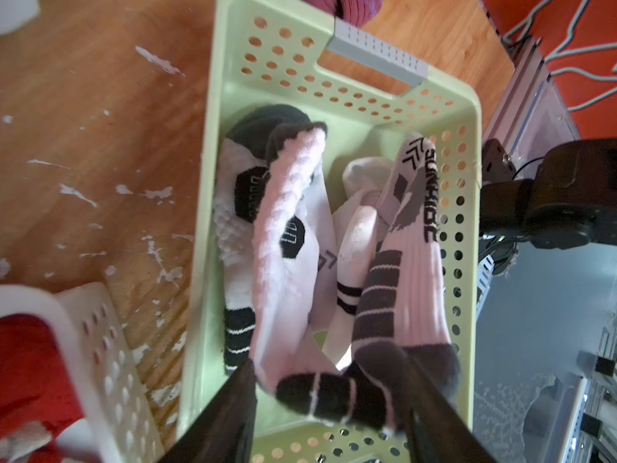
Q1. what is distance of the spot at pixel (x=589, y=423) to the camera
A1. ~17.5 inches.

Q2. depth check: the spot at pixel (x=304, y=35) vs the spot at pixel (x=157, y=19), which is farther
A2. The spot at pixel (x=157, y=19).

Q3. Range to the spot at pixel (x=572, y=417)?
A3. ~16.4 inches.

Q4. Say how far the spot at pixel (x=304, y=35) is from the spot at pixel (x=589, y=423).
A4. ~29.0 inches.

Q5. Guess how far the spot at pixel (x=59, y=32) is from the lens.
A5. ~6.8 inches.

